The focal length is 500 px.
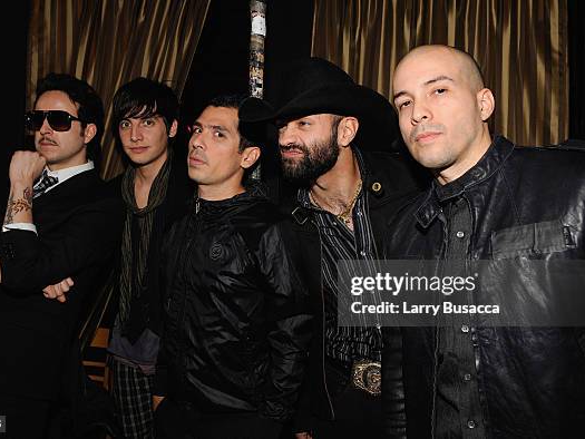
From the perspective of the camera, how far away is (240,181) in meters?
2.51

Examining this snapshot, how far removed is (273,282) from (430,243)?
0.72 meters

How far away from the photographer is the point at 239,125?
249cm

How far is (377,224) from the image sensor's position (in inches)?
92.1

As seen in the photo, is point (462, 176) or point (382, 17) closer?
point (462, 176)

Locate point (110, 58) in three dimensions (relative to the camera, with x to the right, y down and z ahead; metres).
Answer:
(-1.47, -1.30, 3.98)

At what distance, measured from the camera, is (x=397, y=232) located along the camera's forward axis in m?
1.96

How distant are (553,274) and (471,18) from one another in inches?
112

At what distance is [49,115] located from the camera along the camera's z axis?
105 inches

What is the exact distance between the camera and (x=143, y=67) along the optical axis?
3936mm

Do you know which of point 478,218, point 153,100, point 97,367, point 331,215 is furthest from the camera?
point 97,367

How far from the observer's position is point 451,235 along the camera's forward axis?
1705 millimetres

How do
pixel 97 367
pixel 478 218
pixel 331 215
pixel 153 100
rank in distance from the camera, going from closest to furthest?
pixel 478 218, pixel 331 215, pixel 153 100, pixel 97 367

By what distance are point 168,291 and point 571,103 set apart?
3.23 m

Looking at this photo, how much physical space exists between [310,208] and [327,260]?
0.27m

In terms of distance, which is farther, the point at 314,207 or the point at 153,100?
the point at 153,100

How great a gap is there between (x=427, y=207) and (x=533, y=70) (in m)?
2.51

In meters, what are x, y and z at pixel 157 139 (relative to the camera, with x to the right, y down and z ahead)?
(-0.79, -0.47, 2.91)

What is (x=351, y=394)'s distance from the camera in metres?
2.23

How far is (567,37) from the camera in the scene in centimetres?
371

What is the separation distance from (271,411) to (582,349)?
1.20 meters

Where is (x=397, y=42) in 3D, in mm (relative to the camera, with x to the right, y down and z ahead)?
(790, -1335, 3795)

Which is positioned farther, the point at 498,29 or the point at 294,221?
the point at 498,29
